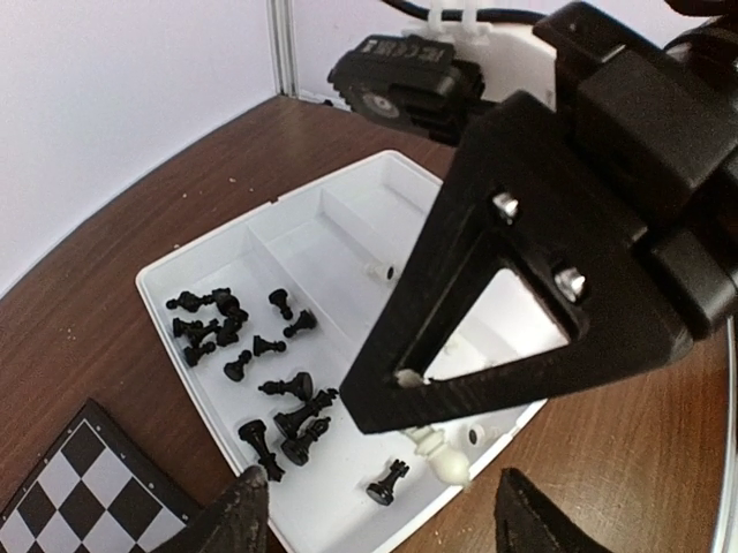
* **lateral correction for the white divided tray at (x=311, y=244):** Left 65 mm.
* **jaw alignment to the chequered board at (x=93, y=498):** Left 190 mm, down 115 mm.
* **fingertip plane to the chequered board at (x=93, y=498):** 44 mm.
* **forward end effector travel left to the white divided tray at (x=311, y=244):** 271 mm.
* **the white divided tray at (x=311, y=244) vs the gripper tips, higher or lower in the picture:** Higher.
